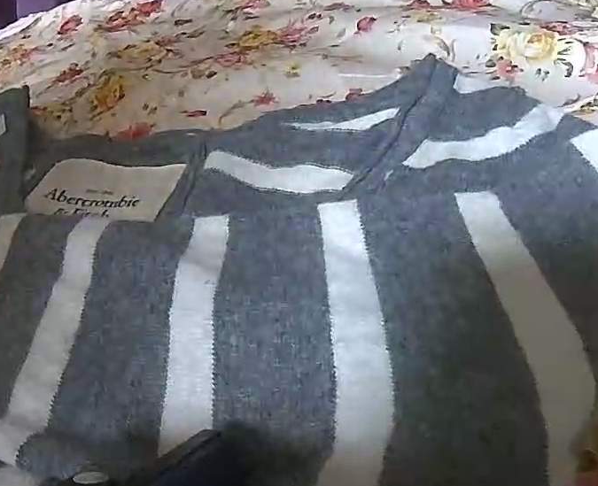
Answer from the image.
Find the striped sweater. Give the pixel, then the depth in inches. (232,309), 6.9 in
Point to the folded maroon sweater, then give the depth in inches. Not in view
